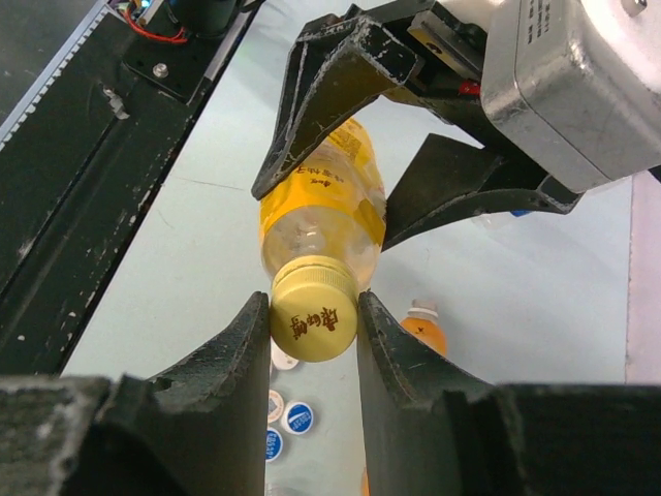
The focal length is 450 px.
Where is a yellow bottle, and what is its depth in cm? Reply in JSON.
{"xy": [323, 209], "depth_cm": 17.8}
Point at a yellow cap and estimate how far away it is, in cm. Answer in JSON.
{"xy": [314, 310], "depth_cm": 13.1}
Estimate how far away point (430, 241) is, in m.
0.55
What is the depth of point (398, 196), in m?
0.24
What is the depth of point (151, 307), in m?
0.39
